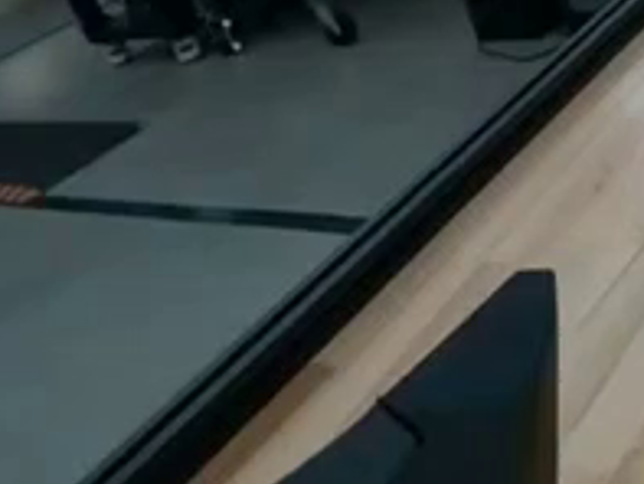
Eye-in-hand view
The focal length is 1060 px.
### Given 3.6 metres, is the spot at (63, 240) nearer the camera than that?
yes

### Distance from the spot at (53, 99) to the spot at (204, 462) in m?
3.38 metres

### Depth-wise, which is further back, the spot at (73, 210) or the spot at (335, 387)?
the spot at (73, 210)

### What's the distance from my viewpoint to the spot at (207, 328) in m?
1.95 metres

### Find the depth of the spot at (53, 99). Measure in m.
3.66 metres

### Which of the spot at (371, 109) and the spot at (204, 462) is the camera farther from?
the spot at (371, 109)

